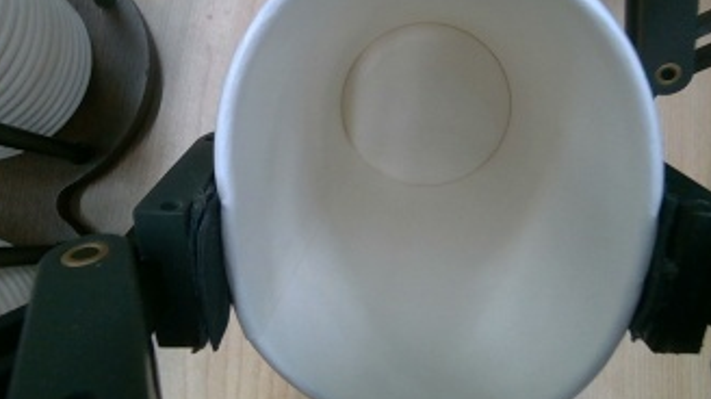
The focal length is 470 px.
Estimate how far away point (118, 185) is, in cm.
19.1
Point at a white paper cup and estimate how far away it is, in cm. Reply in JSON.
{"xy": [441, 163], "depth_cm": 14.2}
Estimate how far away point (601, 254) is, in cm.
7.4
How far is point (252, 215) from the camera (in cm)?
8.0
